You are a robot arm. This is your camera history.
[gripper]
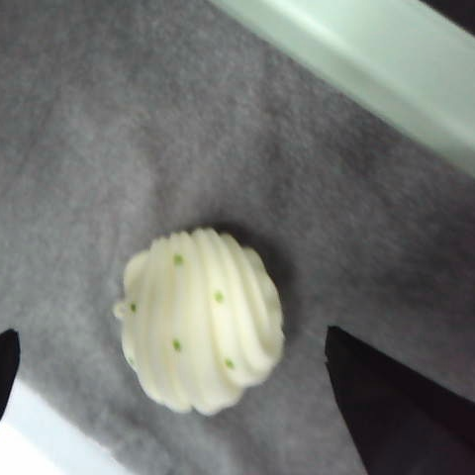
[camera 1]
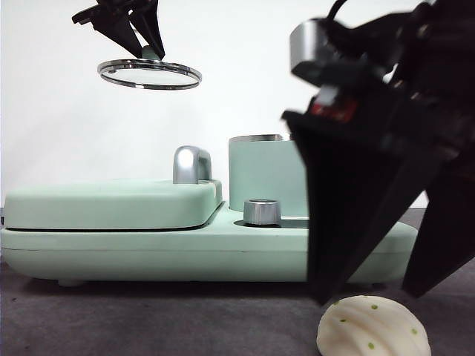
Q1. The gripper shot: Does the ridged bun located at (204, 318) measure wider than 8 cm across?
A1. no

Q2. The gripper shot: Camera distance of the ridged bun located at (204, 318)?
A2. around 13.5 cm

